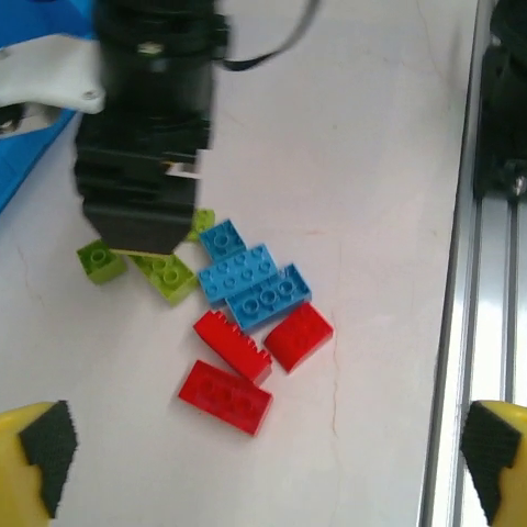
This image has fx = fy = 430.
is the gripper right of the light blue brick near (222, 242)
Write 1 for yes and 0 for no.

1

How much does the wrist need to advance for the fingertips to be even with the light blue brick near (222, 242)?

It's 28 cm.

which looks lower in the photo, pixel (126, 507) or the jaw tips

In the photo, pixel (126, 507) appears lower than the jaw tips.

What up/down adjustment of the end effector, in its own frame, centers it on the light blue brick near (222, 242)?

Shift 8 cm down.

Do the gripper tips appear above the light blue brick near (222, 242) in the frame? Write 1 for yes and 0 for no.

0.

